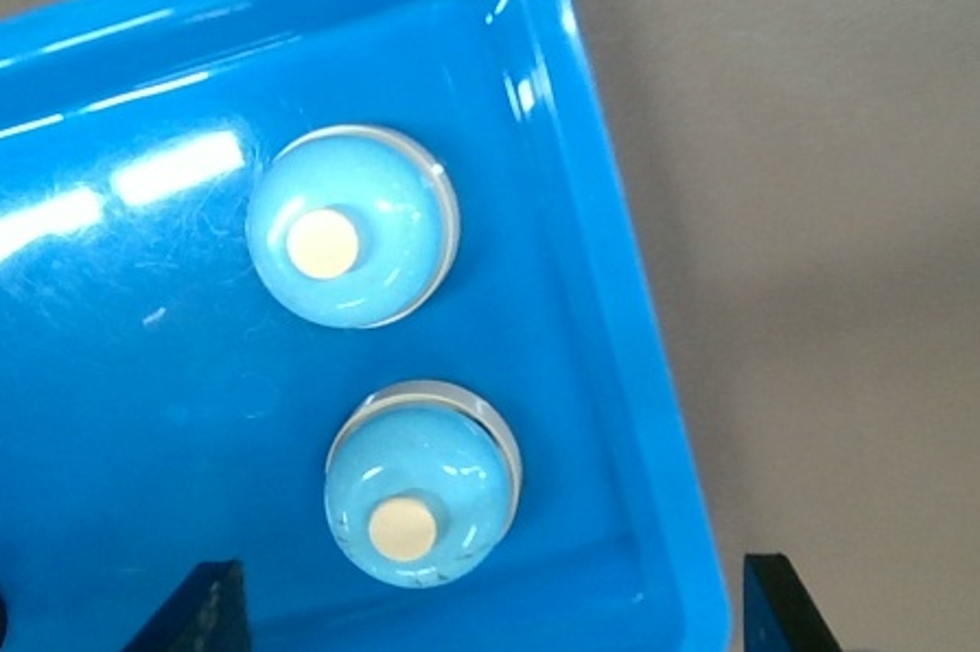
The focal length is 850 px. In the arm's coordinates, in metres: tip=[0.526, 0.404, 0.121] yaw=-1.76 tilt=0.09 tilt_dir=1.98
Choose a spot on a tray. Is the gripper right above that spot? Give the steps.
Tray: pixel (119, 423)
Where the gripper would land: (540, 381)
Gap right in the picture ~ -0.148 m
Gap up in the picture ~ -0.016 m
Picture right, in the arm's axes = (cos(yaw), sin(yaw)) = (cos(-1.76), sin(-1.76)) = (-0.188, -0.982)
Picture up, in the arm's axes = (-sin(yaw), cos(yaw)) = (0.982, -0.188)
Move = gap right * picture right + gap up * picture up = -0.148 * (-0.188, -0.982) + (-0.016) * (0.982, -0.188) = (0.012, 0.148) m
Goal = tip + move = (0.526, 0.404) + (0.012, 0.148) = (0.538, 0.552) m
Length of the move = sqrt(0.012**2 + 0.148**2) = 0.148 m
Lined up (within 0.02 m)? 0.148 >= 0.02, so no
